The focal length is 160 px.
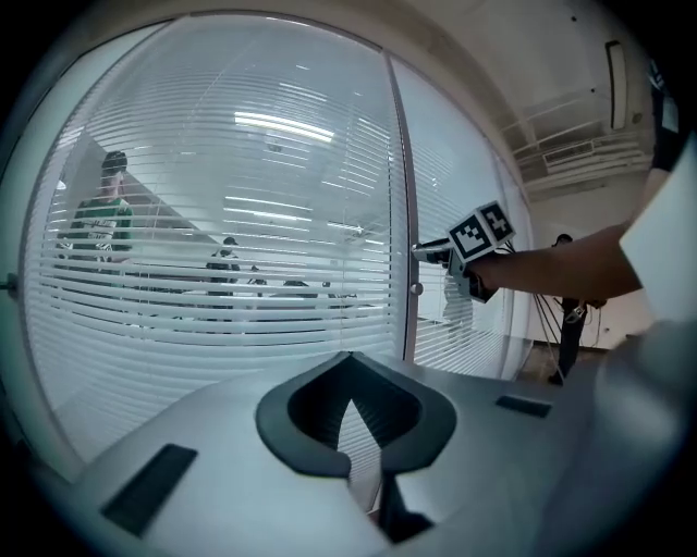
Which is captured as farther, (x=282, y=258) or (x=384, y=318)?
(x=384, y=318)

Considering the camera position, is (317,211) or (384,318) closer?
(317,211)

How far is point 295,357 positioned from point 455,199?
69.1 cm

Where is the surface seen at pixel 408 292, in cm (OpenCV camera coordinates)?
(14.0, 3.6, 37.2)

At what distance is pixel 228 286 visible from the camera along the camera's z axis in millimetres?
220

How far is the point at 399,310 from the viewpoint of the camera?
0.36 metres

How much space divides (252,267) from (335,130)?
360mm

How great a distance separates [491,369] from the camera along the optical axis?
689 millimetres

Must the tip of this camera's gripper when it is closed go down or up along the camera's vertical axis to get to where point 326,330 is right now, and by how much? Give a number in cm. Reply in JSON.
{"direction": "down", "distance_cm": 4.4}

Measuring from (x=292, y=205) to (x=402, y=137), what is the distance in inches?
16.69

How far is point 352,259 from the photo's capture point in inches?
12.49

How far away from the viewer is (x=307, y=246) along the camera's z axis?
279 millimetres

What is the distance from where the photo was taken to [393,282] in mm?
359

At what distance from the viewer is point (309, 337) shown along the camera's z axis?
273 millimetres

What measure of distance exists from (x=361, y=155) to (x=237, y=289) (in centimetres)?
38.6

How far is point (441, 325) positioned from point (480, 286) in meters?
0.23

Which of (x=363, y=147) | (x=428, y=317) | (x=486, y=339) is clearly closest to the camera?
(x=363, y=147)

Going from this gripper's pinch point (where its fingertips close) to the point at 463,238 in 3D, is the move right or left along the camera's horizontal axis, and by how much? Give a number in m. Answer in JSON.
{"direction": "right", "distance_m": 0.171}

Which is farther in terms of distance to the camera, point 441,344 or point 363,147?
point 441,344

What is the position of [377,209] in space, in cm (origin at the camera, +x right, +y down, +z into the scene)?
(6.3, -15.1, 34.9)

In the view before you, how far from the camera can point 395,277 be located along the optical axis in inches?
14.28

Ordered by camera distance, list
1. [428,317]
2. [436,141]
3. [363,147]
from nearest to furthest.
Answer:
[363,147] → [428,317] → [436,141]

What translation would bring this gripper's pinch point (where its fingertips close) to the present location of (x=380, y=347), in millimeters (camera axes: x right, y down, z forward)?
(60, 101, 227)

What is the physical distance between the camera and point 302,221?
276mm

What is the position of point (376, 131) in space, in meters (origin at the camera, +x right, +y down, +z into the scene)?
(0.075, -0.405, 0.365)

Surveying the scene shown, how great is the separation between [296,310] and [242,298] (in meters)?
0.09

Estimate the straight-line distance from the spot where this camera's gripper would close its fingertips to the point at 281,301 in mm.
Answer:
188
